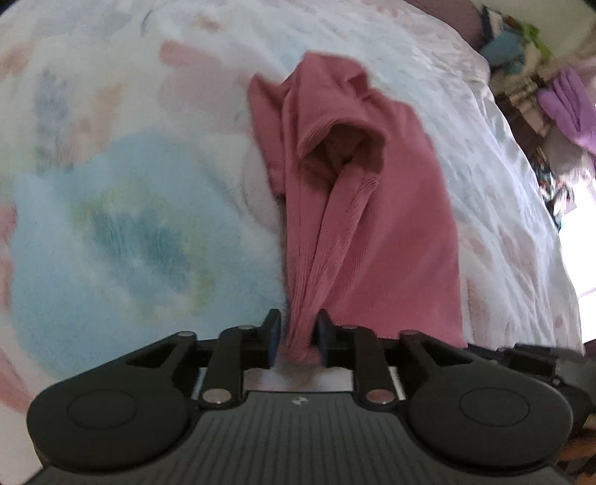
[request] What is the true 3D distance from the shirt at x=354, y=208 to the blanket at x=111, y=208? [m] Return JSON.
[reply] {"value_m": 0.162}
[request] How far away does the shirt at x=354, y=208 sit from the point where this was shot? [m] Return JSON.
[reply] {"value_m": 0.175}
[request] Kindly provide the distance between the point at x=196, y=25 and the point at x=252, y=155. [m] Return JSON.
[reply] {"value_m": 0.289}
